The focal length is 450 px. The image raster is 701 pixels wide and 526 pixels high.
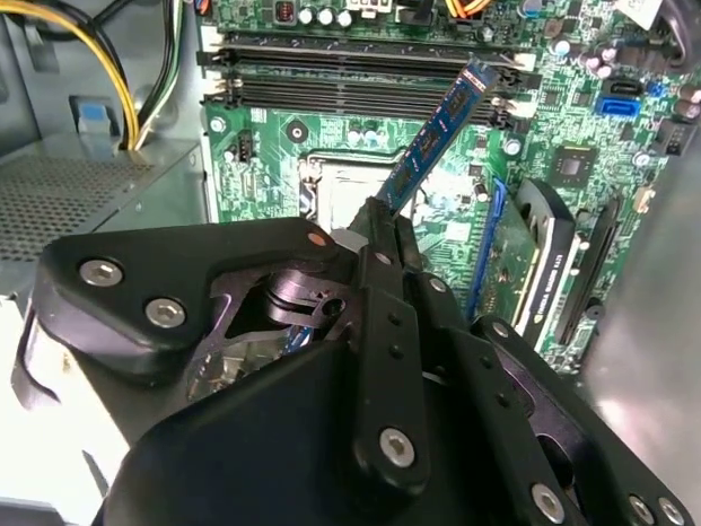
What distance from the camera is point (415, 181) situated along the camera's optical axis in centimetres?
16.4

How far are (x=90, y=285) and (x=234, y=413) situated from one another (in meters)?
0.031

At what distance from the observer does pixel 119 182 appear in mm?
205

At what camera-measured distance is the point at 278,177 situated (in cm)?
25.5

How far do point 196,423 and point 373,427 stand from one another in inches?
0.99

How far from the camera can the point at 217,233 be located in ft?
0.322

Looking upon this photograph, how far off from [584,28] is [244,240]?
0.636 ft

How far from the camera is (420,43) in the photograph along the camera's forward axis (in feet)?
0.673

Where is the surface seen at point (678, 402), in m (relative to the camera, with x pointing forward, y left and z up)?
(0.216, -0.159, -0.068)

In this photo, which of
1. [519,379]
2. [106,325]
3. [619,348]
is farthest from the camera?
[619,348]

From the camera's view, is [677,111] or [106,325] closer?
[106,325]

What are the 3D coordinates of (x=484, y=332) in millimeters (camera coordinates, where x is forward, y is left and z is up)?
(118, -35, -18)

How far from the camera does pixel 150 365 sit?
6.9cm

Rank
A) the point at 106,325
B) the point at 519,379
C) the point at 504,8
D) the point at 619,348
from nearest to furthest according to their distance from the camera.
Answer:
the point at 106,325
the point at 519,379
the point at 504,8
the point at 619,348

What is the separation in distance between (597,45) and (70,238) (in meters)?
0.227

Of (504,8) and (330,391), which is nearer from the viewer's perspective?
(330,391)

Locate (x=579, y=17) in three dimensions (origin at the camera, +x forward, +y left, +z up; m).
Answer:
(0.199, -0.104, 0.111)

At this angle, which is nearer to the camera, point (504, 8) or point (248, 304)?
point (248, 304)

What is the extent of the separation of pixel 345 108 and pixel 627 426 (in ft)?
0.779

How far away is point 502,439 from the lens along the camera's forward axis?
76 mm

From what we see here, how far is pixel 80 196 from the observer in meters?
0.190

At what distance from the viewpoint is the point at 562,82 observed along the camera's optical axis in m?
0.214

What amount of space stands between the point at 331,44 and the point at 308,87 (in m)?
0.029
